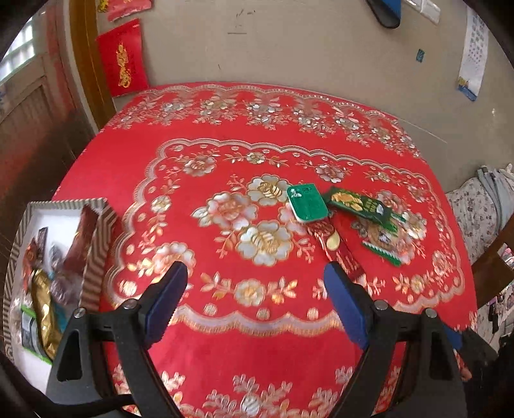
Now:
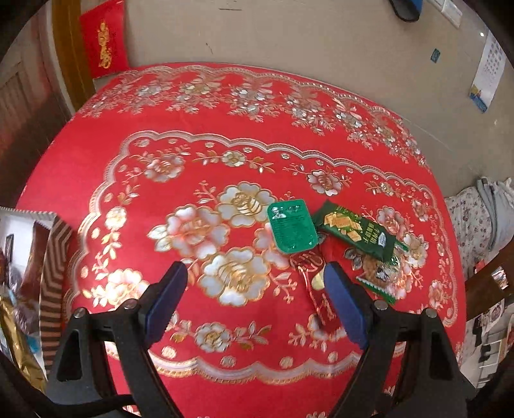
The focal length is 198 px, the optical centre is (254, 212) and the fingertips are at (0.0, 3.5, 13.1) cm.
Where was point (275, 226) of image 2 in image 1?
[294, 203]
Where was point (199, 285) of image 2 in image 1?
[237, 249]
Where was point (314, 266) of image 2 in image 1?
[327, 232]
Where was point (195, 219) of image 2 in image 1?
[230, 201]
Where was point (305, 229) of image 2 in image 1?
[317, 204]
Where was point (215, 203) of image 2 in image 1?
[244, 190]
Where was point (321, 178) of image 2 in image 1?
[326, 170]
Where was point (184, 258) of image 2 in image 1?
[223, 230]
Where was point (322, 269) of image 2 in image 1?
[333, 234]
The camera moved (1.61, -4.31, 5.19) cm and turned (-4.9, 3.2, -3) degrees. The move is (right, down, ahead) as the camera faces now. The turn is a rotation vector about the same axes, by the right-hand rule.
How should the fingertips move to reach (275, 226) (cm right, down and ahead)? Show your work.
Match in image 1: (294, 203)
Lens distortion: small
Corrected for the turn = (294, 203) rotated by (4.9, -3.2, 3) degrees = (284, 188)
Disparity in y = 188 − 226 = -38 px
Pixels from centre = 188 − 212 = -24 px
Depth = (focal length × move down − pixels from centre × move ahead) / disparity = (198 × (-4.31) − (-24) × 5.19) / (-38) = (-853.38 − (-124.56)) / (-38) = -728.82 / (-38) = 19.2 cm
Right of the camera = (x − centre x) × depth / focal length = (275 − 254) × 19.2 / 198 = 2.0 cm
Down from the camera = (y − centre y) × depth / focal length = (226 − 212) × 19.2 / 198 = 1.4 cm
From the fingertips = (right, down, depth) − fingertips = (2.0, 1.4, 19.2) − (0.0, 3.5, 13.1) = (2.0, -2.1, 6.1) cm
Between the fingers? no
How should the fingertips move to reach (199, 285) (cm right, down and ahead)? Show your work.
Match in image 1: (237, 249)
Lens distortion: too large to triangulate
Depth by eye ≈ 16.2 cm
Right of the camera ≈ -4.9 cm
Down from the camera ≈ 6.4 cm
From the fingertips = (right, down, depth) − fingertips = (-4.9, 6.4, 16.2) − (0.0, 3.5, 13.1) = (-4.9, 2.9, 3.1) cm
Between the fingers? no
